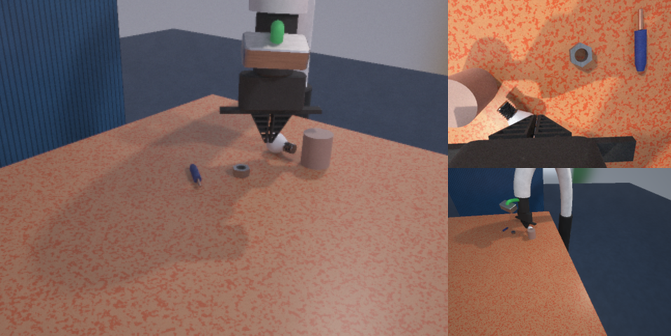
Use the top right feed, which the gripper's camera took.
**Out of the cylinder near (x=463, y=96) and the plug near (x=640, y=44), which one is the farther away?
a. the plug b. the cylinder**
a

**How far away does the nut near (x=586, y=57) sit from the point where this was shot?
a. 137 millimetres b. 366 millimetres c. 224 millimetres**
a

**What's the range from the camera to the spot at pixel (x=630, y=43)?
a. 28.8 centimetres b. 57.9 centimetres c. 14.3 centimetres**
c

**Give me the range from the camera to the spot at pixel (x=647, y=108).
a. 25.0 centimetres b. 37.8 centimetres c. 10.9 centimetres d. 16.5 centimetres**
d

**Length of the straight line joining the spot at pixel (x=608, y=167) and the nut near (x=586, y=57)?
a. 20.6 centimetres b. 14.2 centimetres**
b

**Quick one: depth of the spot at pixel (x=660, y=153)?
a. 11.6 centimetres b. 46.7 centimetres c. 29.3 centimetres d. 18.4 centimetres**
d

